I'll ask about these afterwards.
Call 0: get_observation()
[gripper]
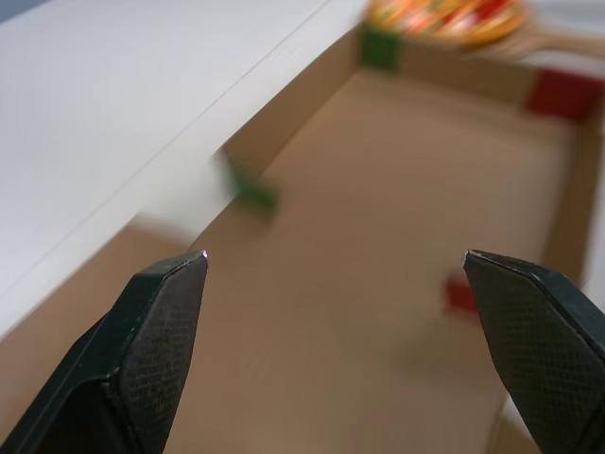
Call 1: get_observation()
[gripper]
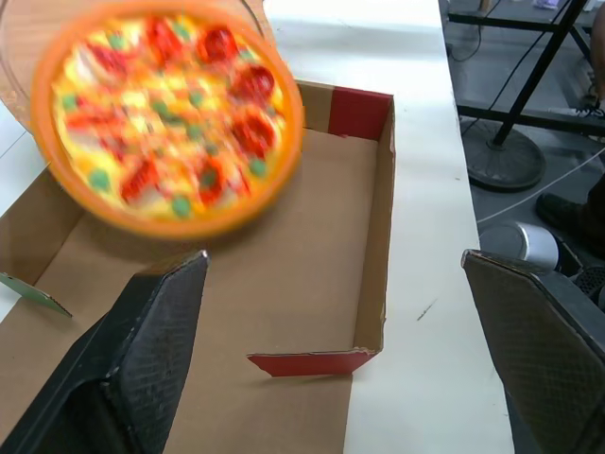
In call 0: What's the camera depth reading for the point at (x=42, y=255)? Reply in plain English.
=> The distance from the camera to the point at (x=42, y=255) is 27.4 centimetres.
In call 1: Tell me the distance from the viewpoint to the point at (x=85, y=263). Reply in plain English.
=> The camera's distance to the point at (x=85, y=263) comes out to 24.5 centimetres.
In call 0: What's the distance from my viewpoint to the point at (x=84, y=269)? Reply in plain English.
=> Along the camera's viewing axis, the point at (x=84, y=269) is 23.8 centimetres out.
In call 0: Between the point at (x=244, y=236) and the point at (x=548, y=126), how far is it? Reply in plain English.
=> Measured point to point, the point at (x=548, y=126) and the point at (x=244, y=236) are 28.0 centimetres apart.
